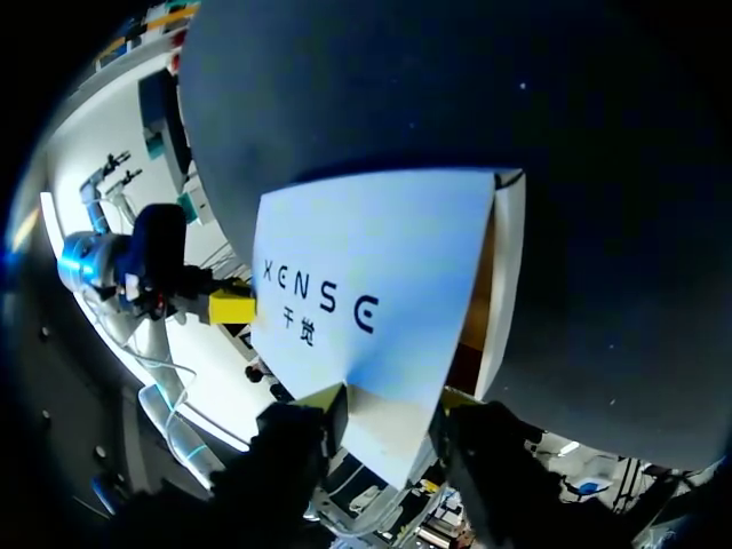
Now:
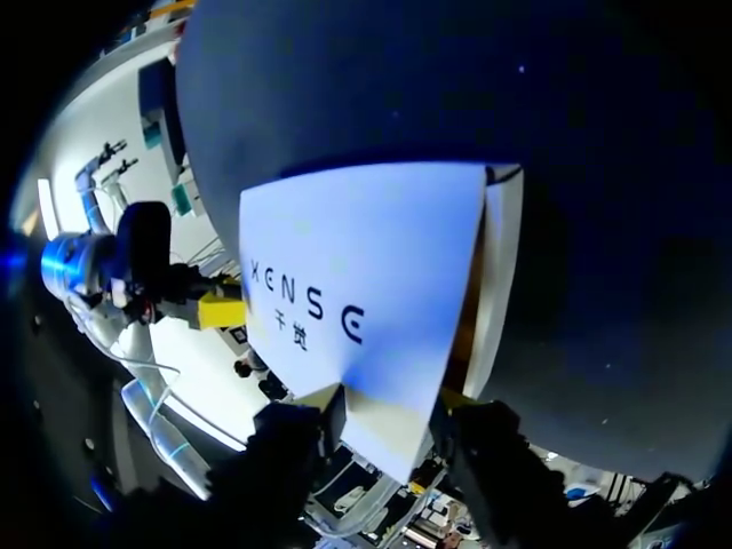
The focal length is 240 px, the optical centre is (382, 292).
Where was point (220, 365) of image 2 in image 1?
[231, 370]
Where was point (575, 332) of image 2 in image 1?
[579, 317]
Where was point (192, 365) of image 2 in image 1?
[206, 371]
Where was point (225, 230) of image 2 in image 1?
[237, 235]
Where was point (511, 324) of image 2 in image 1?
[520, 312]
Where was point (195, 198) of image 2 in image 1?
[200, 206]
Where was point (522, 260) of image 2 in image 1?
[526, 251]
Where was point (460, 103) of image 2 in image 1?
[463, 110]
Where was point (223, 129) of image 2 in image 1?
[232, 137]
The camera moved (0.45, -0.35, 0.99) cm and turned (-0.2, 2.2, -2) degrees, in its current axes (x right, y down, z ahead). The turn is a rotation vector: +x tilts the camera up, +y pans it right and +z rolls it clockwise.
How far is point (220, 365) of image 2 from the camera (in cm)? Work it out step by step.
Same point in image 1: (231, 370)
Lens distortion: too large to triangulate
Depth ≈ 262.8 cm
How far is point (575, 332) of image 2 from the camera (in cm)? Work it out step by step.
Same point in image 1: (579, 317)
Lens distortion: too large to triangulate
Depth ≈ 9.2 cm
